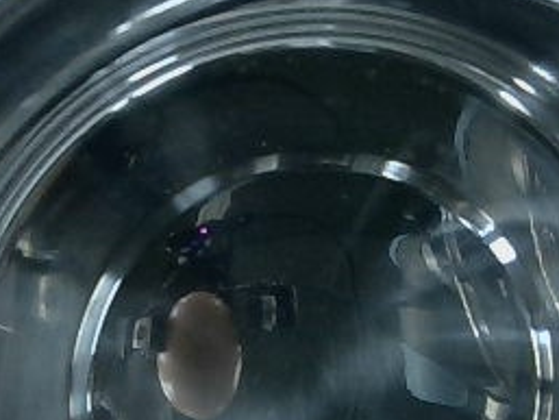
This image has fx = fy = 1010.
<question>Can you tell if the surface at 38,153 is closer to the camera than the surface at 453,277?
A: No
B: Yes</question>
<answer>B</answer>
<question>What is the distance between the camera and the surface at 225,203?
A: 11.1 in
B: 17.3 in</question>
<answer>A</answer>
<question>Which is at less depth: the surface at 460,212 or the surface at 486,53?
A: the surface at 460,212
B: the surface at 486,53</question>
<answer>B</answer>
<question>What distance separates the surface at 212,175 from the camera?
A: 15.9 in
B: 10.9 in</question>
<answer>B</answer>
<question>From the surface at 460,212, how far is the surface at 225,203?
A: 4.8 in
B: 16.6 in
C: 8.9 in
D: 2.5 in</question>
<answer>D</answer>
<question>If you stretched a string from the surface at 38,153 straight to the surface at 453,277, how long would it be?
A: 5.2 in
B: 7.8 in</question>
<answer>A</answer>
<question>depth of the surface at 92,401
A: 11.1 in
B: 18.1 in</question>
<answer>A</answer>
